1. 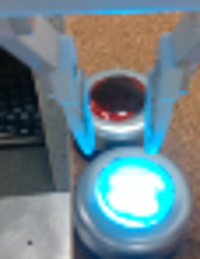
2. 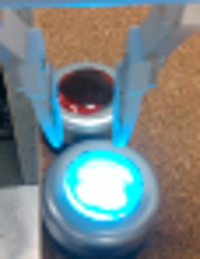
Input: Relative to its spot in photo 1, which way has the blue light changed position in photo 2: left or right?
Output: left
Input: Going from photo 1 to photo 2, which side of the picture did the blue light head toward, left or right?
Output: left
